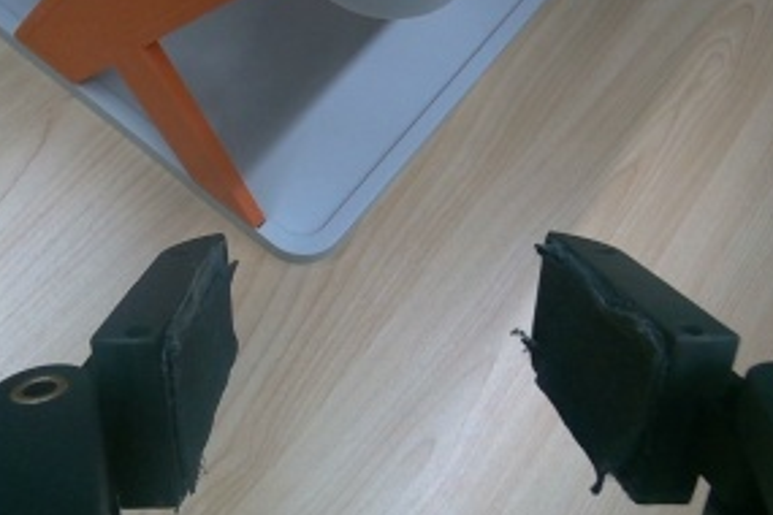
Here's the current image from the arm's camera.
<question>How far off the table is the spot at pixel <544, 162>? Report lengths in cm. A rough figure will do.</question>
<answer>0 centimetres</answer>
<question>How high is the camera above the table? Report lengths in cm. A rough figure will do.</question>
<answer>26 centimetres</answer>
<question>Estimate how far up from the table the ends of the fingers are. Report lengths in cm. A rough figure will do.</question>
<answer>16 centimetres</answer>
